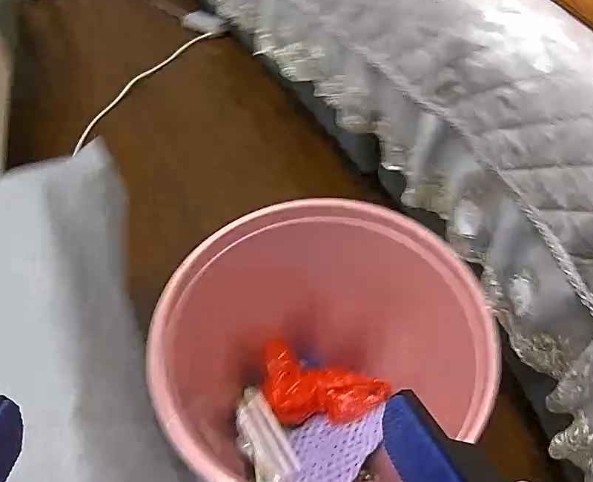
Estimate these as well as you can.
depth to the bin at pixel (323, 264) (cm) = 41.9
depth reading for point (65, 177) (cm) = 38.8
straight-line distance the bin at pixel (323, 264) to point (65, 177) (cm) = 25.6
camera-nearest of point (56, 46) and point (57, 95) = point (57, 95)
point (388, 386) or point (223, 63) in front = point (388, 386)
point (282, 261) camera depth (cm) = 40.7
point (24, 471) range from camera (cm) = 20.6
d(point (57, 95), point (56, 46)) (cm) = 34.9
